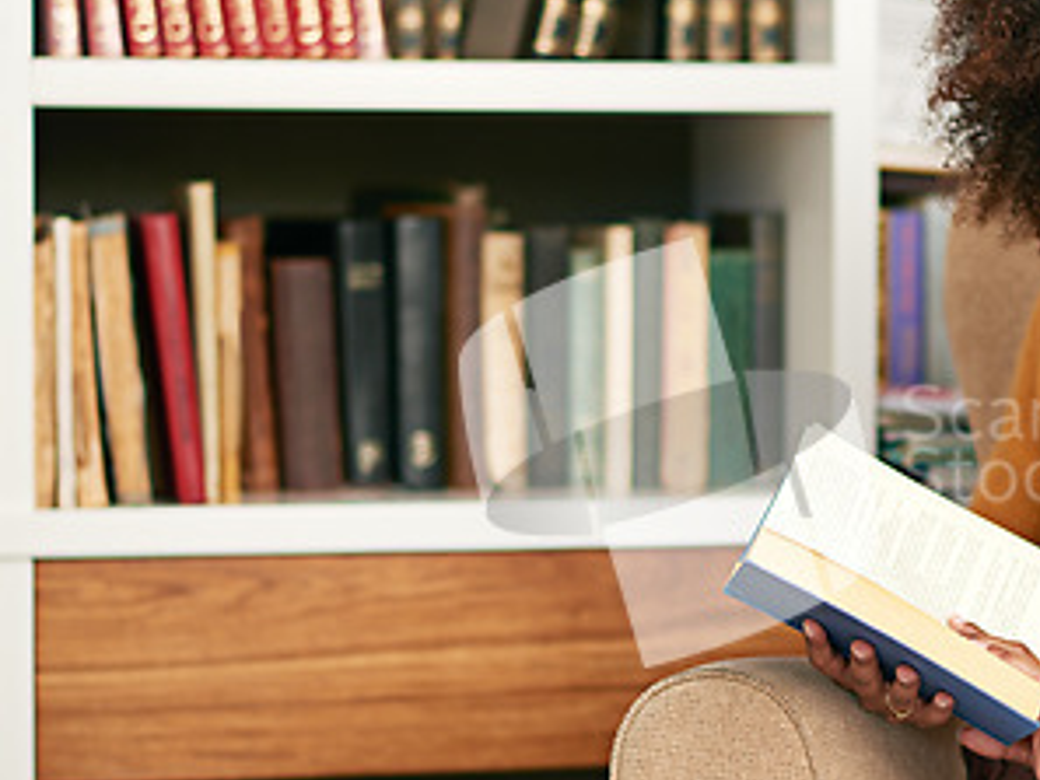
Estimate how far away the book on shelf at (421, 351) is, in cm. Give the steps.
Edge pixels: (416, 214), (420, 489)
True span: about 22.8 cm
Span in the image = sqrt((420 - 416)^2 + (489 - 214)^2) = 275 px
Focal length: about 4440 px
Distance from the camera = focal length * true span / span in the image = 4440 * 22.8 / 275 = 368.1 cm
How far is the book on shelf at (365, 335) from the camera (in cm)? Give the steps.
Edge pixels: (361, 218), (368, 485)
True span: about 22.2 cm
Span in the image = sqrt((368 - 361)^2 + (485 - 218)^2) = 267 px
Distance from the camera = focal length * true span / span in the image = 4440 * 22.2 / 267 = 369.2 cm
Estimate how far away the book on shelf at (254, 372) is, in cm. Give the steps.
Edge pixels: (241, 216), (261, 496)
True span: about 23.1 cm
Span in the image = sqrt((261 - 241)^2 + (496 - 216)^2) = 281 px
Distance from the camera = focal length * true span / span in the image = 4440 * 23.1 / 281 = 365.0 cm
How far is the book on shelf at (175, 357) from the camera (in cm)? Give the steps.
Edge pixels: (157, 213), (196, 503)
True span: about 23.8 cm
Span in the image = sqrt((196 - 157)^2 + (503 - 213)^2) = 293 px
Distance from the camera = focal length * true span / span in the image = 4440 * 23.8 / 293 = 360.7 cm
